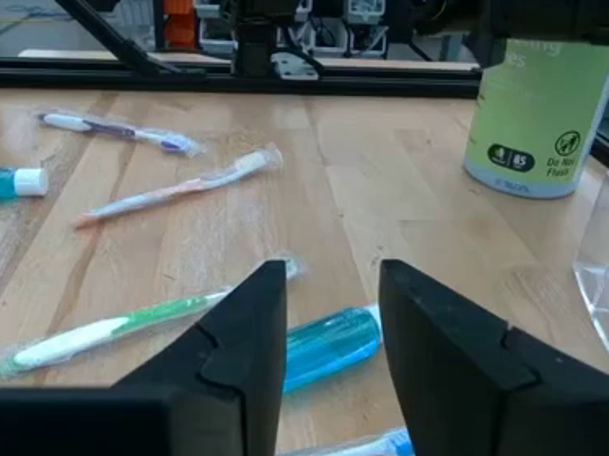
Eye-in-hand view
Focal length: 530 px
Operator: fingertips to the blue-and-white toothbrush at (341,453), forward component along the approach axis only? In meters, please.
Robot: Roughly 0.091 meters.
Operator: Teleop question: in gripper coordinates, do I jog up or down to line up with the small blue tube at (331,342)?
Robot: Down.
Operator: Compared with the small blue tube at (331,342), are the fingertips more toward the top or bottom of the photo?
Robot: Top.
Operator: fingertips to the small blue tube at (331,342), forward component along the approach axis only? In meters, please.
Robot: Roughly 0.147 meters.
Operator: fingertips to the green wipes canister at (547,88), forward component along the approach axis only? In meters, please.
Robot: Roughly 0.338 meters.
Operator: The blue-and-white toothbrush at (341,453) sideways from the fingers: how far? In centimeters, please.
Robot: 1.7 centimeters right.
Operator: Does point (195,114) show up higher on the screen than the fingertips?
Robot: Yes.
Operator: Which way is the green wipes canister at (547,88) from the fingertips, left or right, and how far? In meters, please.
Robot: 0.206 meters right.
